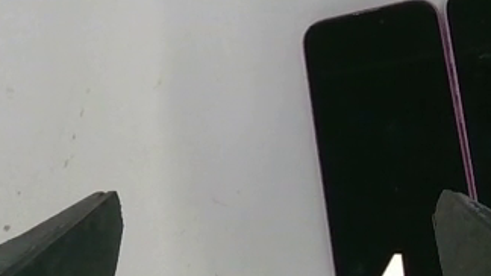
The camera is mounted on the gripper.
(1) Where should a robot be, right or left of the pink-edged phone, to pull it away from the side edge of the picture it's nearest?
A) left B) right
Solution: A
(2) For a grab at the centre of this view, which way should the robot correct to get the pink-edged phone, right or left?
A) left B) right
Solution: B
